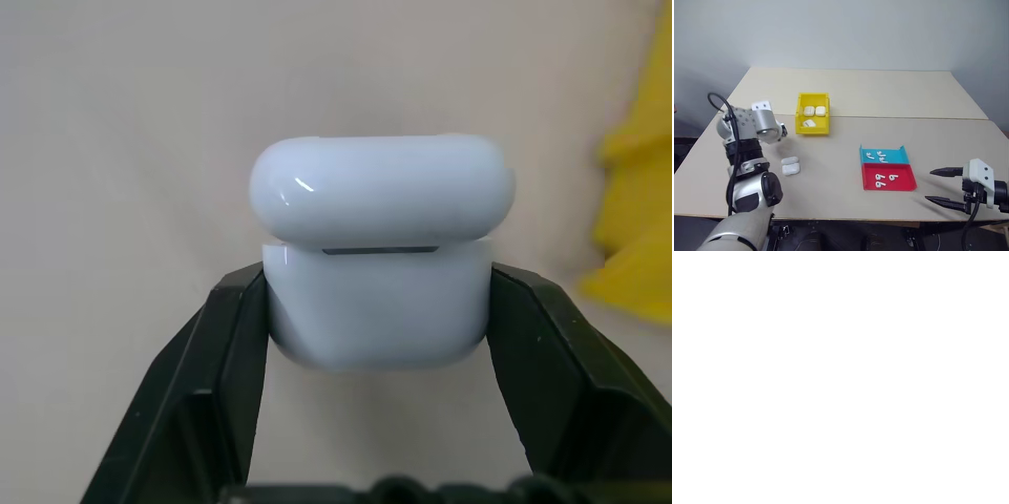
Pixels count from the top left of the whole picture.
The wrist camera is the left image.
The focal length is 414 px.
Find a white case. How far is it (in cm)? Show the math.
Pixel: (380, 262)
Edge pixels: (263, 256), (490, 250)
Span in the image = √((490 - 263)² + (256 - 250)²) = 227 px
Actual span ≈ 4.6 cm
Depth = focal length · actual span / span in the image = 414 · 4.6 / 227 = 8.4 cm
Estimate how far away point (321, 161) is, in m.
0.071
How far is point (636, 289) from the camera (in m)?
0.109
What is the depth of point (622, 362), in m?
0.062
